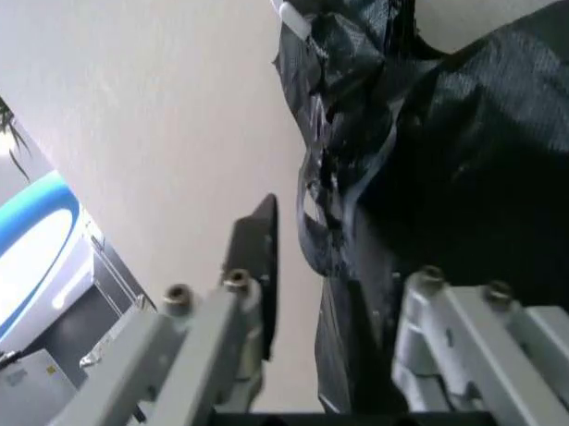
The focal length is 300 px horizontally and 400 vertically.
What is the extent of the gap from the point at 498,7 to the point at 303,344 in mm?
300

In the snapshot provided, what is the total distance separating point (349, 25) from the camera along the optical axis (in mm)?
122

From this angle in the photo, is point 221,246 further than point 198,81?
Yes

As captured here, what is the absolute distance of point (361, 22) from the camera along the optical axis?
124 millimetres

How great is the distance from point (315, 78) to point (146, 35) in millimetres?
243

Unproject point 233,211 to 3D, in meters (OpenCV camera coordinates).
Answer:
(-0.057, -0.002, 0.332)

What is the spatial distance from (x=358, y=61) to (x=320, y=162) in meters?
0.033

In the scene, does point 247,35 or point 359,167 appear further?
point 247,35

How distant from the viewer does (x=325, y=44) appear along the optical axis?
0.124 meters

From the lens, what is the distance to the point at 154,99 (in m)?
0.332

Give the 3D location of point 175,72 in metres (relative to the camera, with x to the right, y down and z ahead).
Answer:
(-0.108, -0.104, 0.293)

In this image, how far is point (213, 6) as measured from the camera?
231 mm

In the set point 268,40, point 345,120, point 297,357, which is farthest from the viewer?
point 297,357

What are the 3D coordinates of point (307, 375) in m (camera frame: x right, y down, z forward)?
(0.029, 0.157, 0.387)

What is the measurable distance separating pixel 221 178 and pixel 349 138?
0.220m

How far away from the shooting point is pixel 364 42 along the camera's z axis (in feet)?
0.395

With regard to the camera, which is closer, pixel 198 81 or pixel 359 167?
pixel 359 167

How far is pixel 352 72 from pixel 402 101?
0.073ft

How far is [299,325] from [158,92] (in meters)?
0.250

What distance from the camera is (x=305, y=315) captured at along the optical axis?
33.4cm

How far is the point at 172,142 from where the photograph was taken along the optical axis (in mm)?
348

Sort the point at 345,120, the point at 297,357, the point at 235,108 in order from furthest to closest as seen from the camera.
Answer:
the point at 297,357 → the point at 235,108 → the point at 345,120

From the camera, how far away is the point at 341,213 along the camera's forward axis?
5.06 inches
